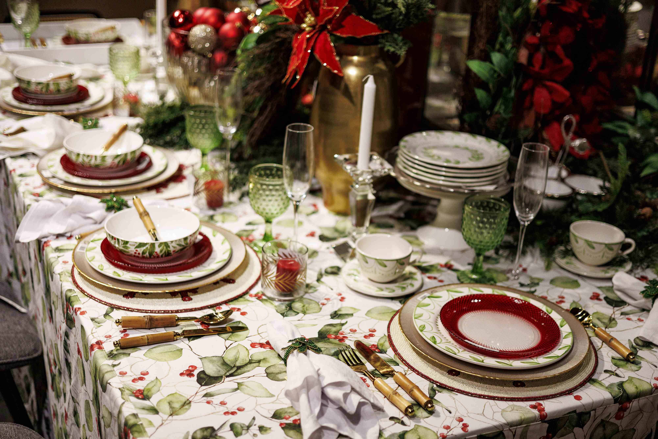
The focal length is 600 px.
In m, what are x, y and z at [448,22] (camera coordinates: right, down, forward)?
(0.35, -0.57, 1.73)

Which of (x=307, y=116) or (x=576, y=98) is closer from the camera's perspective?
(x=576, y=98)

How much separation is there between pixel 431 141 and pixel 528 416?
774 mm

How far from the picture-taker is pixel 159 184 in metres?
1.58

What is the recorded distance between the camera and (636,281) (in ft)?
3.94

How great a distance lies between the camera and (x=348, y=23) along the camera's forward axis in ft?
4.31

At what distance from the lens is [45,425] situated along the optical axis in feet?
5.08

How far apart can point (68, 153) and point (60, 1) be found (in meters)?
3.50

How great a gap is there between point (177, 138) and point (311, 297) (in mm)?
886

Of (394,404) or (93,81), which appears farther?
(93,81)

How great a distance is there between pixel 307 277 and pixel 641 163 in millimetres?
866

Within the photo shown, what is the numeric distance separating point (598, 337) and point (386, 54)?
0.80m

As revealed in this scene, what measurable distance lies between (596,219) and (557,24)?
1.55 feet

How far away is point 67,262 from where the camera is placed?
3.97 feet

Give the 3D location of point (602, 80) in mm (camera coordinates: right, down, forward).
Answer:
(680, -345, 1484)

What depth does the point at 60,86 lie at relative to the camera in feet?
6.35

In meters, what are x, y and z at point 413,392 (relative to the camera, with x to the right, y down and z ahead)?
(0.13, 0.26, 0.89)

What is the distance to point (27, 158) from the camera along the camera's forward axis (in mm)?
1673

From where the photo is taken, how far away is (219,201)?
1.50 meters

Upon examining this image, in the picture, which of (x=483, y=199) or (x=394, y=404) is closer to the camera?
(x=394, y=404)

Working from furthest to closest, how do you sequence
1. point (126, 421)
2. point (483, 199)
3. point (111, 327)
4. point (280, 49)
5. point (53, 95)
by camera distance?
point (53, 95)
point (280, 49)
point (483, 199)
point (111, 327)
point (126, 421)

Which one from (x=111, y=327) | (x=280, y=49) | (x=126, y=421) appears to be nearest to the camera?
(x=126, y=421)

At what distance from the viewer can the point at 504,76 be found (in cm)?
144
